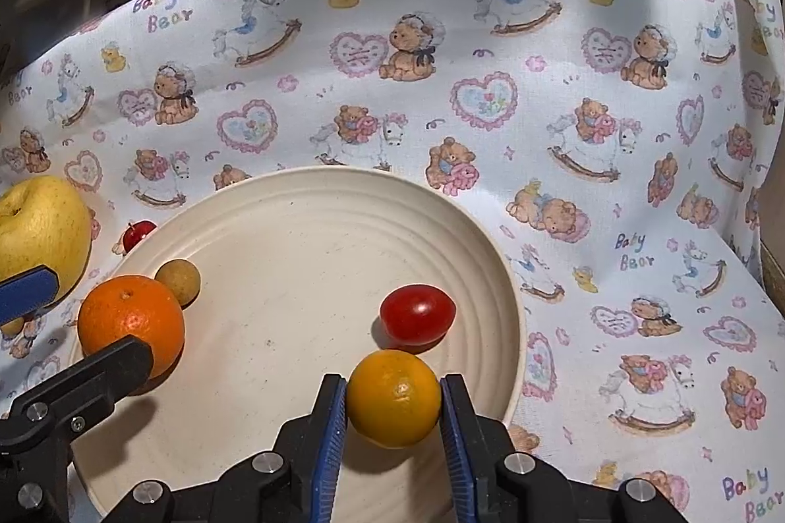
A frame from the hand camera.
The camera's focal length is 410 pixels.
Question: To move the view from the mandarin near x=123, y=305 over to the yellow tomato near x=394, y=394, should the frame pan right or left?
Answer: right

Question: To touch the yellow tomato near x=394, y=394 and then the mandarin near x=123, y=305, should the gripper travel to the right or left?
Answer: left

